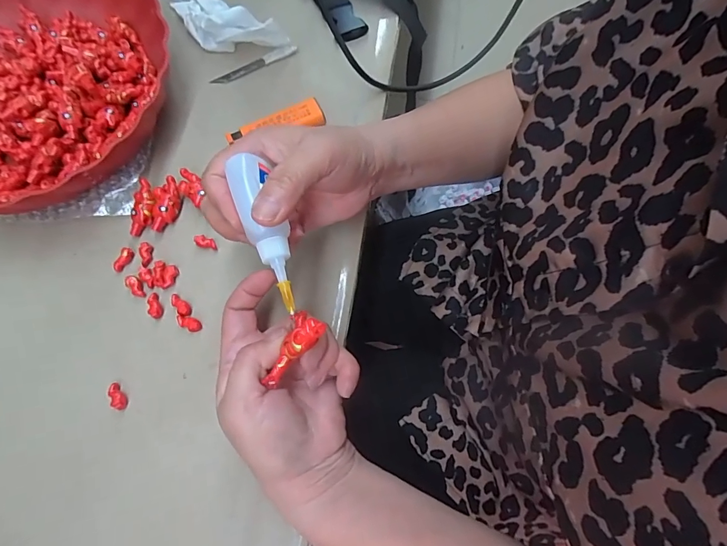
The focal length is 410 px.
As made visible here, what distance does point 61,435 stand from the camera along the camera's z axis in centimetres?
27.4

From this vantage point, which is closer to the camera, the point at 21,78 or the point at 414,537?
the point at 414,537

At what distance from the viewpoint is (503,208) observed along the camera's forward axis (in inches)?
10.67

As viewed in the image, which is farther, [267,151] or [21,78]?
[21,78]

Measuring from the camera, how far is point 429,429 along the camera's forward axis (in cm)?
39.3

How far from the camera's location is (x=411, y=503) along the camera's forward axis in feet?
0.80

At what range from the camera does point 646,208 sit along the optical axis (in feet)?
0.62

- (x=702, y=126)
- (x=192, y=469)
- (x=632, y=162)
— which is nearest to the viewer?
(x=702, y=126)

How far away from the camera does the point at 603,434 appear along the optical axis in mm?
189

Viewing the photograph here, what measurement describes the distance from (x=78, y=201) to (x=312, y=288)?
0.19 metres

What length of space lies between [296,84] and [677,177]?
0.31 metres

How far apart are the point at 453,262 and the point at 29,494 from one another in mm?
383

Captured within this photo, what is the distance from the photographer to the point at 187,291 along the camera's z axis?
0.30m

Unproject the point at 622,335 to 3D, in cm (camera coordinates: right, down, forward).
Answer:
(12.2, 2.9, 19.2)

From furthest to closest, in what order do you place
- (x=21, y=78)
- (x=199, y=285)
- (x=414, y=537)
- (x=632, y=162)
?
(x=21, y=78) > (x=199, y=285) > (x=414, y=537) > (x=632, y=162)

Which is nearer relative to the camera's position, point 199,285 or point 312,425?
point 312,425

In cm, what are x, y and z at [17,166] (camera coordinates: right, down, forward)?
(-27.0, -8.3, 31.9)

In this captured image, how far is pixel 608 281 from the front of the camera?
201 mm

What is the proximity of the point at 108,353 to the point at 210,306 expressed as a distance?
0.08 m

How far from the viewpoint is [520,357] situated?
246mm

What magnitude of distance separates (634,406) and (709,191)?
97 mm

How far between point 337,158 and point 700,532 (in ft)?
0.74

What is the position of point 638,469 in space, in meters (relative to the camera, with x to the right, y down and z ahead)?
(0.114, 0.082, 0.170)
